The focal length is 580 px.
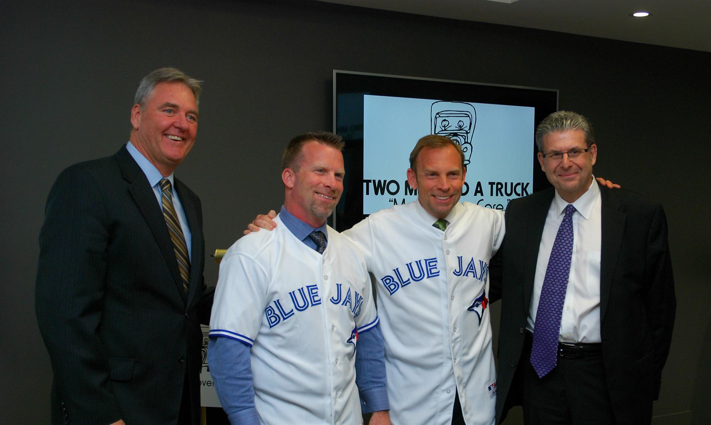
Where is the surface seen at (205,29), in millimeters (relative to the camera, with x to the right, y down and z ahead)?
(-840, -1024, 3225)

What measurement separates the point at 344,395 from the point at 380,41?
96.4 inches

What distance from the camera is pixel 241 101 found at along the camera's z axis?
3.34 metres

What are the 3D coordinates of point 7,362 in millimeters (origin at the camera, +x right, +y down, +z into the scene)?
(-1755, 759, 2906)

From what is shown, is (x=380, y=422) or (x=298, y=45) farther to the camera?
(x=298, y=45)

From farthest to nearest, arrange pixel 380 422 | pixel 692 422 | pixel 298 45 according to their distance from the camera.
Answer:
pixel 692 422 → pixel 298 45 → pixel 380 422

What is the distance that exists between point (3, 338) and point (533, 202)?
2.66 meters

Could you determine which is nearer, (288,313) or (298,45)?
(288,313)

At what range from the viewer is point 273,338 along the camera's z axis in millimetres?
1827

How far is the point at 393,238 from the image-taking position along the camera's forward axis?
2.33m

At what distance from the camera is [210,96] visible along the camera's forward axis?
3270mm

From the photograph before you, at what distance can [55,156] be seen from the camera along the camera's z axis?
9.70 feet

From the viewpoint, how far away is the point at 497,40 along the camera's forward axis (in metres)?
4.00

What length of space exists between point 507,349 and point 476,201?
164cm

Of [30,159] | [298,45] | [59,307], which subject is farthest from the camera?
[298,45]

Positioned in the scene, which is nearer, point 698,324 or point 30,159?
point 30,159

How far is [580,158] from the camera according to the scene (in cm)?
225

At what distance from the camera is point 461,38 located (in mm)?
3891

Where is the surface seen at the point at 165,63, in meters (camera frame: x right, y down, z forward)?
(-1.04, -0.81, 3.14)

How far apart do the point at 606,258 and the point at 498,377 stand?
64cm

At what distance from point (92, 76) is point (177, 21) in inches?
21.5

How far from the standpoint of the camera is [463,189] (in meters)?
3.80

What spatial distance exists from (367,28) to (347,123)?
65 centimetres
